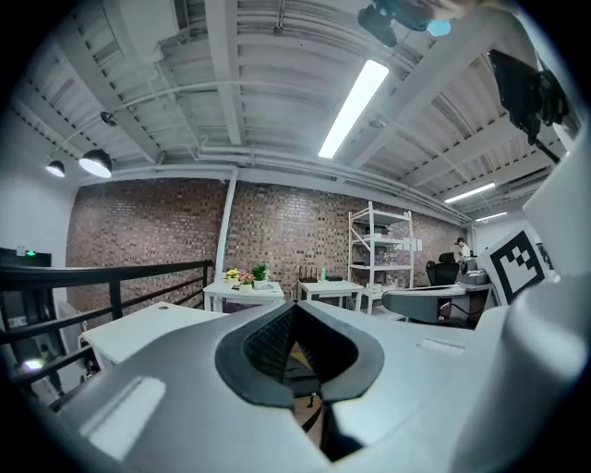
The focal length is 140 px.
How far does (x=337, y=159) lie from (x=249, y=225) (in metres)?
2.002

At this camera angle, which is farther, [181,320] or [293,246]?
[293,246]

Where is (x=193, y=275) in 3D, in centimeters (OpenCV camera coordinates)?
(-163.9, 64.9, 189.0)

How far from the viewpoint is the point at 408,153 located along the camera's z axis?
1.895 m

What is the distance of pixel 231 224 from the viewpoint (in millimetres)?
2128

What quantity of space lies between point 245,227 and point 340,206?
5.785 ft

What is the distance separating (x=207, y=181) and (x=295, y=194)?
1591 millimetres

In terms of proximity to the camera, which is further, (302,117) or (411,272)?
(411,272)

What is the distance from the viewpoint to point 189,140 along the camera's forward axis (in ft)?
5.855

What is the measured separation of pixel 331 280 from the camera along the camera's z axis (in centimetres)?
222.6

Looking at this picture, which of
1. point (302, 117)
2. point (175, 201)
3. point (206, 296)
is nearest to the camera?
point (206, 296)

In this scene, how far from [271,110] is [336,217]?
2001mm

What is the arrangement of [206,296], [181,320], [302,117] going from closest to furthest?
[181,320]
[206,296]
[302,117]

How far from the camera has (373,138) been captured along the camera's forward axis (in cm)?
151.4

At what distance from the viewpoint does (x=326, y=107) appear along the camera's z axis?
1382 mm

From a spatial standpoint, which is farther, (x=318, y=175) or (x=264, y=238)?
(x=318, y=175)

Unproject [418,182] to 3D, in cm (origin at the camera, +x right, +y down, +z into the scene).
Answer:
(259.6, -111.9, 227.0)

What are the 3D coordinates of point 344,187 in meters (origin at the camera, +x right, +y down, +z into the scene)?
(0.984, -0.970, 2.625)

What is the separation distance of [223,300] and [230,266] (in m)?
0.533

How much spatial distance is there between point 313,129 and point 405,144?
5.171 ft

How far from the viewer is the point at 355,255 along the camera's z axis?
245.1 centimetres

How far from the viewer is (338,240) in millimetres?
2451

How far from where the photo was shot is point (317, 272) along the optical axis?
2.300 meters
